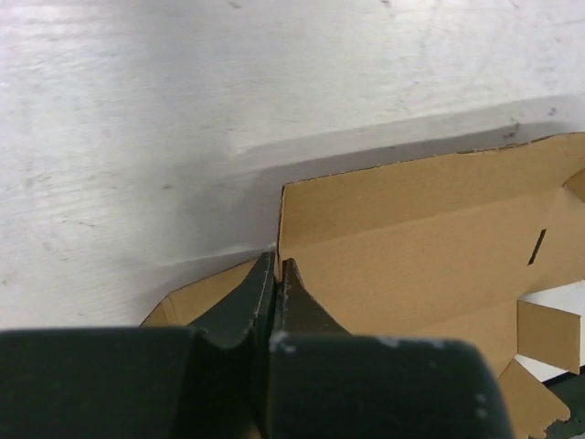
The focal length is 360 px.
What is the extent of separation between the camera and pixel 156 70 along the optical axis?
12.5 cm

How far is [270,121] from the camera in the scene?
146 mm

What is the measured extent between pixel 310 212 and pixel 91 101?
96mm

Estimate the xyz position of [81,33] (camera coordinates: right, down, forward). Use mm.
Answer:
(-67, -61, 114)

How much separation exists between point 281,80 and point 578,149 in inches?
6.76

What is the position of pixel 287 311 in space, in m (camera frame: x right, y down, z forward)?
(-0.001, 0.021, 0.087)

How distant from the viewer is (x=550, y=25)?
0.167m

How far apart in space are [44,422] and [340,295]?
17.9 cm

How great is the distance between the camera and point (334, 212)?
17.1 cm

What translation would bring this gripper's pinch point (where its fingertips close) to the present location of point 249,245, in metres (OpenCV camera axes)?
(-0.015, -0.007, 0.021)

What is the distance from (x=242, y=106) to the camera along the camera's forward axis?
14.0 centimetres

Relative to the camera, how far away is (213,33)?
0.125 meters

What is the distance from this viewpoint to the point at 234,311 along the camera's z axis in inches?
3.45

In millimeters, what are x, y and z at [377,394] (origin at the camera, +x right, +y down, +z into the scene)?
(7, 14, 30)

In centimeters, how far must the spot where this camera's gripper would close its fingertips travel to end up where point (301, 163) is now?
4.6

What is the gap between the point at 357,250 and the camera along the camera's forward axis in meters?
0.190

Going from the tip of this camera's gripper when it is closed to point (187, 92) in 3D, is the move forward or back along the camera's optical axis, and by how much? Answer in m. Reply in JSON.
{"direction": "back", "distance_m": 0.018}

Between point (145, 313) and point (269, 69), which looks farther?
point (145, 313)

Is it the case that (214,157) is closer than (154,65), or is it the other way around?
(154,65)

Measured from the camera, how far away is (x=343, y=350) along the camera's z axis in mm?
32

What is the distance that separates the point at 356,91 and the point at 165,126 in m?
0.079

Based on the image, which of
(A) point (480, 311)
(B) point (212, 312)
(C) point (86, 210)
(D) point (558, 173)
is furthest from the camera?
(A) point (480, 311)

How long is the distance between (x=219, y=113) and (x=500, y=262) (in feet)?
0.662

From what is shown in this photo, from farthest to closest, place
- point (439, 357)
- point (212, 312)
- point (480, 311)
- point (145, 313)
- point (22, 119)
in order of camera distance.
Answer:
point (480, 311)
point (145, 313)
point (22, 119)
point (212, 312)
point (439, 357)

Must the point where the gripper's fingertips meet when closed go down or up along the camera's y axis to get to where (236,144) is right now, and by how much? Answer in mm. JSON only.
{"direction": "up", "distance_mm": 49}

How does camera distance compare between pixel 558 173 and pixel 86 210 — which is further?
pixel 558 173

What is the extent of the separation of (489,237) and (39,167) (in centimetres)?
23.3
